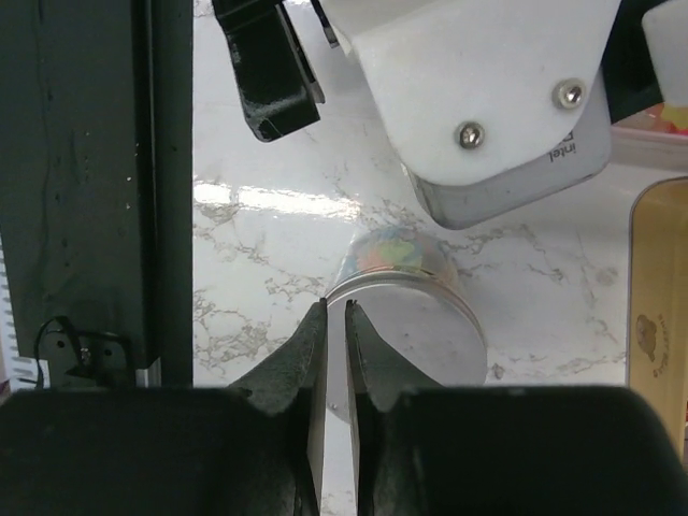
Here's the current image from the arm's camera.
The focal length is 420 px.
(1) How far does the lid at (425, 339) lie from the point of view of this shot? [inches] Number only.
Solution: 7.3
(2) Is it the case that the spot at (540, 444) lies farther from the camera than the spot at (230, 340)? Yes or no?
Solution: no
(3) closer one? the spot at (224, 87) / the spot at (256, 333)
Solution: spot at (224, 87)
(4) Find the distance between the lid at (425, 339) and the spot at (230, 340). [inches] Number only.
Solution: 7.2
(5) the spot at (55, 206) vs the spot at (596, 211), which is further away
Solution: spot at (55, 206)
